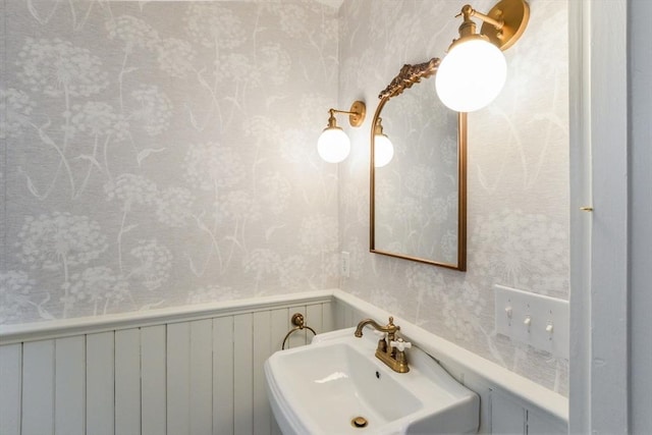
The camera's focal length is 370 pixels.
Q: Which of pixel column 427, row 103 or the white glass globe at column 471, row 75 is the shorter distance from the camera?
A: The white glass globe at column 471, row 75
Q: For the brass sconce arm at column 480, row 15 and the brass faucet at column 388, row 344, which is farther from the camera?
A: The brass faucet
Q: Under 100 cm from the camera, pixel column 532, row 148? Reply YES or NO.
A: YES
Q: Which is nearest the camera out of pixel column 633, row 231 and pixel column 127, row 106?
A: Pixel column 633, row 231
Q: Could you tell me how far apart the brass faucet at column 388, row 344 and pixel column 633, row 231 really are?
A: 70.7 cm
